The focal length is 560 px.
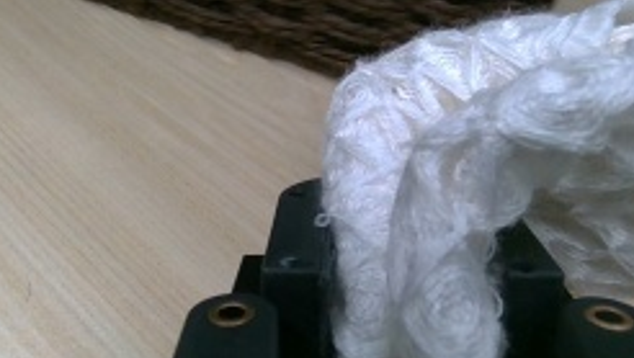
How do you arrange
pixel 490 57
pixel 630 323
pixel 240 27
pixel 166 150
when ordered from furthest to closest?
pixel 240 27, pixel 166 150, pixel 490 57, pixel 630 323

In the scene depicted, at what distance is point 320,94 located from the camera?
0.198 m

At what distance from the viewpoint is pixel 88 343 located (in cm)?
14.2

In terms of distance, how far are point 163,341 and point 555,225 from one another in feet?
0.329

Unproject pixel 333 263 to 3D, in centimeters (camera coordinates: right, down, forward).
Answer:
(0.3, 1.3, 8.4)

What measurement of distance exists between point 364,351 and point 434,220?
0.021 m

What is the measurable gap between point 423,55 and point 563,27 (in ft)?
0.074

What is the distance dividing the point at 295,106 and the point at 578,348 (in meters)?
0.143

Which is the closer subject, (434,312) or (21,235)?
(434,312)

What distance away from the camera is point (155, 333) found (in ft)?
0.474

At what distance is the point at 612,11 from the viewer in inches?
3.47

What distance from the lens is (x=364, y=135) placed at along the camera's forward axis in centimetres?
9.1

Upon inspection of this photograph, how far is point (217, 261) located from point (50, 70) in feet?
0.310

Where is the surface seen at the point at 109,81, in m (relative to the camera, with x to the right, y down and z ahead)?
(-0.071, -0.033, 0.193)

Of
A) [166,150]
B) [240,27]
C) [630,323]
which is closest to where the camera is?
[630,323]

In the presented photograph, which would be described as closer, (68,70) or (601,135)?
(601,135)

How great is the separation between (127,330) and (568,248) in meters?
0.108

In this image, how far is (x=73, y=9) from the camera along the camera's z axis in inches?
8.36

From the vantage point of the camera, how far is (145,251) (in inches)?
6.20

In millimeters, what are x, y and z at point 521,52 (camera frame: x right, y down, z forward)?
(33, -20, 89)

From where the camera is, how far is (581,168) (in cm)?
7.9

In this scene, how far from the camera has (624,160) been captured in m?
0.078
